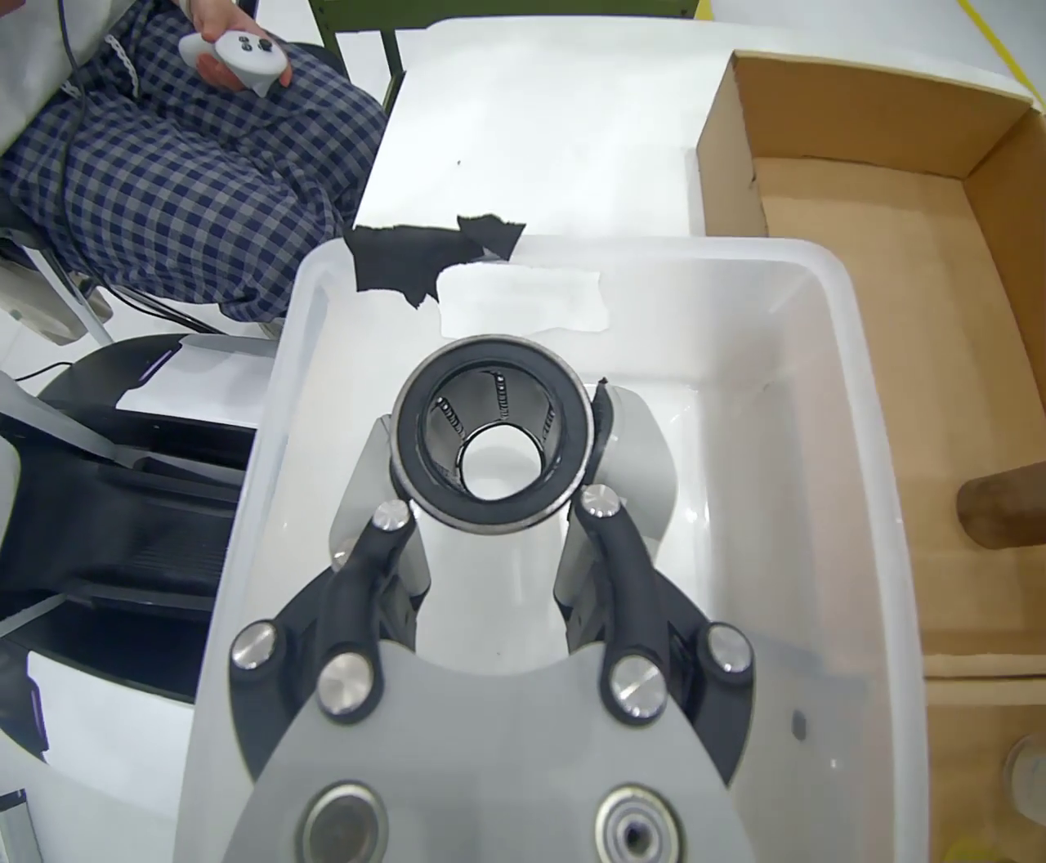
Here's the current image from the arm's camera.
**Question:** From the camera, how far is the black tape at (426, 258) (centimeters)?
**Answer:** About 14.5 centimeters.

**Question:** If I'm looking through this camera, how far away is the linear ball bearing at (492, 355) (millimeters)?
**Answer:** Maybe 111 millimeters.

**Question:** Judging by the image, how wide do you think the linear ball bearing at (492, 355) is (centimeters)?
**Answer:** Looks like 5.3 centimeters.

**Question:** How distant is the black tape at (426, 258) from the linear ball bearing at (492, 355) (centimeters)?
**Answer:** Estimated: 6.0 centimeters.

